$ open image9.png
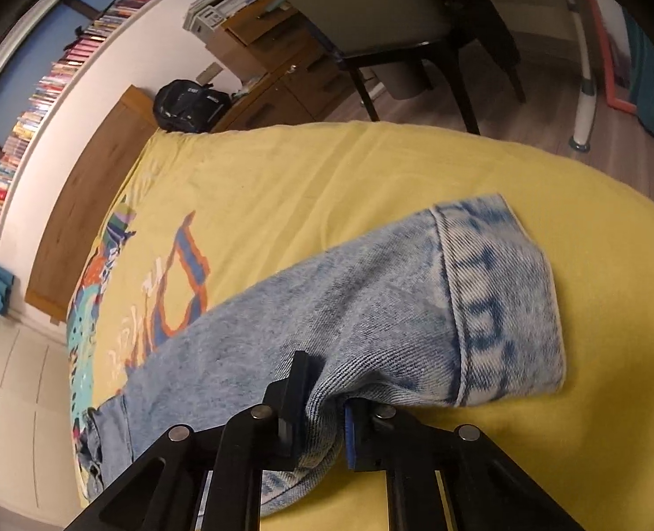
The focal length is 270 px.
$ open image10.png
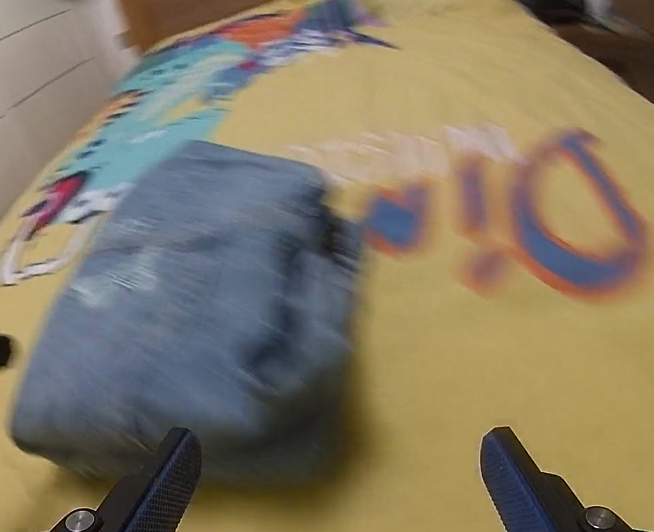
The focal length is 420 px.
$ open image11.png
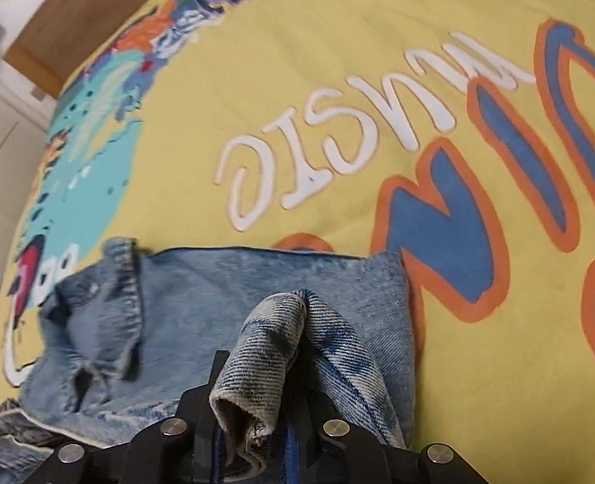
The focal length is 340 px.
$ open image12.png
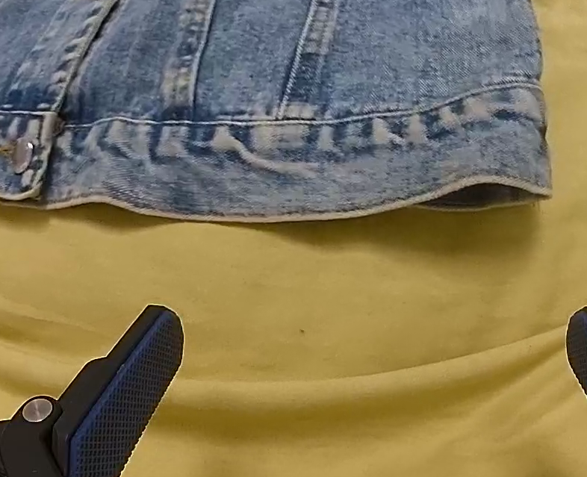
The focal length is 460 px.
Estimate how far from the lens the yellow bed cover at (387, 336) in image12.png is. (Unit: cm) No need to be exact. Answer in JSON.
{"estimate_cm": 17}
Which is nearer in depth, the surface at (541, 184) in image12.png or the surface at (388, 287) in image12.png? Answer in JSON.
{"estimate": "surface at (541, 184) in image12.png"}
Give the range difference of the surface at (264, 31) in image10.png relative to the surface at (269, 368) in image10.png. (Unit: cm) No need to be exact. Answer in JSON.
{"estimate_cm": 101}
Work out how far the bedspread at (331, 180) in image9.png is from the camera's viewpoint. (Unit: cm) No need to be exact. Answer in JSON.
{"estimate_cm": 23}
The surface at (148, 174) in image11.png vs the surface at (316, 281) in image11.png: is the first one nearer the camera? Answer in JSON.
{"estimate": false}
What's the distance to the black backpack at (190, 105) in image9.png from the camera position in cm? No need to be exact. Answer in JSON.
{"estimate_cm": 112}
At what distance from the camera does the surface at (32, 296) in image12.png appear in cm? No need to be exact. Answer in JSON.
{"estimate_cm": 19}
